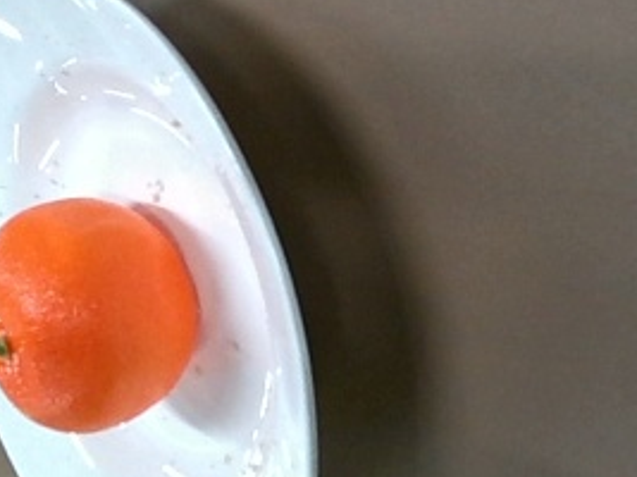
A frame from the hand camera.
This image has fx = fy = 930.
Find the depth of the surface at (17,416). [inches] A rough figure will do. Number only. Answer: 15
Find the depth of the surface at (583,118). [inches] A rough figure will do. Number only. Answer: 8
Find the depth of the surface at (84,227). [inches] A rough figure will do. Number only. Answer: 11
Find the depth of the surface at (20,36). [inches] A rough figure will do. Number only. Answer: 12
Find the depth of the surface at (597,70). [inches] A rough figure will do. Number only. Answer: 7
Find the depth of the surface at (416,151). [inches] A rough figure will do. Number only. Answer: 9
